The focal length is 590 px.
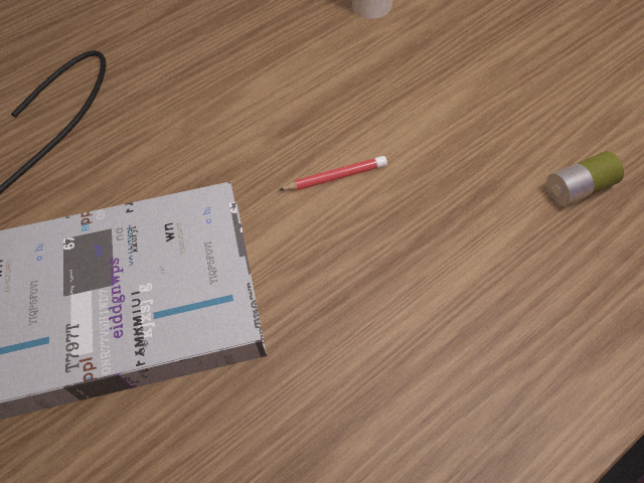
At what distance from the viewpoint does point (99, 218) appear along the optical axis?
1.762ft

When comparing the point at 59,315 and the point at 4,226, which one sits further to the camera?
the point at 4,226

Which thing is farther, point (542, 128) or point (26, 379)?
point (542, 128)

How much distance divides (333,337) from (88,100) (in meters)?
0.396

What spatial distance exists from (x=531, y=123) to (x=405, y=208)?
175 millimetres

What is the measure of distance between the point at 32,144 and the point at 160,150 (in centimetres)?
14.3

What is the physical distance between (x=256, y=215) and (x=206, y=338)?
0.147 metres

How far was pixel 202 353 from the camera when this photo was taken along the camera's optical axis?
1.520ft

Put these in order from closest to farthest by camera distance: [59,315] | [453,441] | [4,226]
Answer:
[453,441]
[59,315]
[4,226]

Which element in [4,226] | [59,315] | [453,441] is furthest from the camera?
[4,226]

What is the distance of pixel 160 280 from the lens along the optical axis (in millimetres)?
500

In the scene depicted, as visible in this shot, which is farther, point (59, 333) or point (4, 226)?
point (4, 226)

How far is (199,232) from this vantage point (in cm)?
52.3

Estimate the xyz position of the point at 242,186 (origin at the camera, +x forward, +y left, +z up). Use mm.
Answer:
(591, 81, 55)

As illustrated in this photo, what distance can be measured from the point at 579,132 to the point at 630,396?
0.277 m

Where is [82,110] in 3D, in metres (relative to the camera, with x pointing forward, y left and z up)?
(0.651, 0.266, 0.146)

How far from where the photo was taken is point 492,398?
0.466 metres

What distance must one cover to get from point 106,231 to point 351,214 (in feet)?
0.744

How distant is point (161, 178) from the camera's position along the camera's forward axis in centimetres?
60.2

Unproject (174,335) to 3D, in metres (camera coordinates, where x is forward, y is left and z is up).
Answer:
(0.472, 0.118, -0.076)

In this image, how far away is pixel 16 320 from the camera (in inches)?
19.13

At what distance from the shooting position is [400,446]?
0.450 metres

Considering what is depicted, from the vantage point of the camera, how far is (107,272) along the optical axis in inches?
19.94
